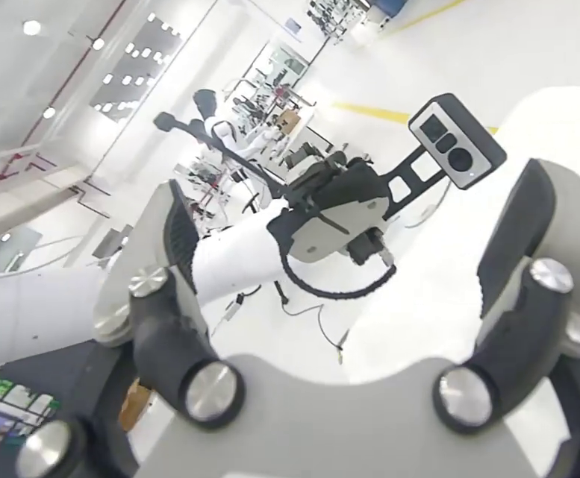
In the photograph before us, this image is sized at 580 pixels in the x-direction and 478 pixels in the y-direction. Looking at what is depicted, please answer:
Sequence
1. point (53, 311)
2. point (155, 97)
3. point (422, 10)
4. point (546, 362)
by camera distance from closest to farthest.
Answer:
point (546, 362) → point (53, 311) → point (422, 10) → point (155, 97)

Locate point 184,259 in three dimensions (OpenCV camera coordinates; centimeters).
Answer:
(-2.9, 0.4, 10.4)

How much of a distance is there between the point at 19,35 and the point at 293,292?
528.4 cm

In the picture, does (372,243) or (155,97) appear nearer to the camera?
(372,243)

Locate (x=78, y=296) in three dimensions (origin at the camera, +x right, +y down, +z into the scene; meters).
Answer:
(-0.244, 0.057, 0.467)

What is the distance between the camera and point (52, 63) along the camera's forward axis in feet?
18.34

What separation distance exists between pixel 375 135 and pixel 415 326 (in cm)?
270.8

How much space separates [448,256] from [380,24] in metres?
5.65

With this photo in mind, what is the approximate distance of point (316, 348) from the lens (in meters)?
2.09

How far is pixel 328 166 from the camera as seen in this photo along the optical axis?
0.16 m

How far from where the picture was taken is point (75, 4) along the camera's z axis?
495.4 cm

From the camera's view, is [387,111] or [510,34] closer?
[510,34]

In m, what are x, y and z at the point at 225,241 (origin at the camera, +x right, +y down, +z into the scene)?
(-0.075, -0.002, 0.439)

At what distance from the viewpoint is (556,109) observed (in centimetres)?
44.1

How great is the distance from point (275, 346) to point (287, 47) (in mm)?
5422

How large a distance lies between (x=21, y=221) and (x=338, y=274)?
620.6 centimetres

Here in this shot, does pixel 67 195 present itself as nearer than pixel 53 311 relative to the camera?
No

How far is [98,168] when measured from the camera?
664.9 cm

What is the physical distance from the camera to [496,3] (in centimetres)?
207.0

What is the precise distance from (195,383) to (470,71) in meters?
2.59

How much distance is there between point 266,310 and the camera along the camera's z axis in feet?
9.93

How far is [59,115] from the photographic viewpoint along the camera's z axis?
20.404 ft

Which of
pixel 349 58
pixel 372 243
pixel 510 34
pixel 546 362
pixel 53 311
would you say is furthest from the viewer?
pixel 349 58
